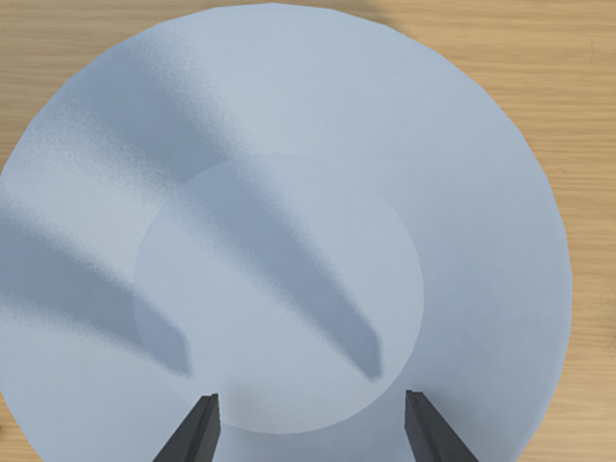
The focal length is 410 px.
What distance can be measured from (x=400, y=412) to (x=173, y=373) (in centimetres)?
8.1

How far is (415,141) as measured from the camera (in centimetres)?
12.3

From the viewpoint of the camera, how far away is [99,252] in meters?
0.135

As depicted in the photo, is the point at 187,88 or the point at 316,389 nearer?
the point at 187,88

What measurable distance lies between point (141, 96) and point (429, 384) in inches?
5.10

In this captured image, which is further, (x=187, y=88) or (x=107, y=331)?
(x=107, y=331)

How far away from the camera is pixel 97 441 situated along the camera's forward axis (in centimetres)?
13.7

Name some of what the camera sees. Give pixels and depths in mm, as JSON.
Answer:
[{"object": "plate", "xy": [277, 248], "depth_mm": 138}]

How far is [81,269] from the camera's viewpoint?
0.134 m

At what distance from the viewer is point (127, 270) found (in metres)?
0.140

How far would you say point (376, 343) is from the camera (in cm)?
14.2

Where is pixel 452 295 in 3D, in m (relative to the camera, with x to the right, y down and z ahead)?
(0.048, 0.021, 0.135)

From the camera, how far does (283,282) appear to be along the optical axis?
0.140 metres

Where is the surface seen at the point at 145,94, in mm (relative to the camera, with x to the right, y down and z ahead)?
(-47, -39, 119)

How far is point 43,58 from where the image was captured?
0.134 metres

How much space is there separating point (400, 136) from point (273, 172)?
1.63 inches

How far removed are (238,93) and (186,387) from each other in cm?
10.2
